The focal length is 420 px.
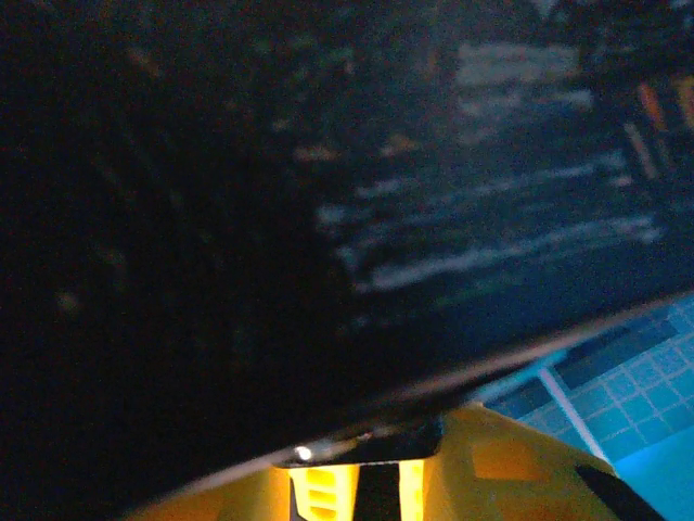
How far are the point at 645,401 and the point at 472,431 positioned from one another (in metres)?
0.701

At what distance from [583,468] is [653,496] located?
723 mm

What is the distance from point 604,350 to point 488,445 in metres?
0.690

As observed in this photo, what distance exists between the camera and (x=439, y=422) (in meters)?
0.073

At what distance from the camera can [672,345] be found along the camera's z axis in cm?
60.8

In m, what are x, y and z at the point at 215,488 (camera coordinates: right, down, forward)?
(-0.018, 0.032, 0.058)

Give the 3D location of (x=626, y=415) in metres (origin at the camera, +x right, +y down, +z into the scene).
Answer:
(0.411, 0.228, 0.615)

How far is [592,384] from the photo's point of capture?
639 millimetres

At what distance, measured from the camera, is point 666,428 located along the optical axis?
593mm

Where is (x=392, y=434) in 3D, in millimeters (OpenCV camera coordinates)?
(8, 31, 74)

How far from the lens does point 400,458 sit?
7.4 cm

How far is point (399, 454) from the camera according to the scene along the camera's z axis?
2.90 inches

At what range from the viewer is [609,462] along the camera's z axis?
61.2cm

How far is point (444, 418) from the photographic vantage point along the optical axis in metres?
0.075

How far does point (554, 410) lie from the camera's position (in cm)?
65.4
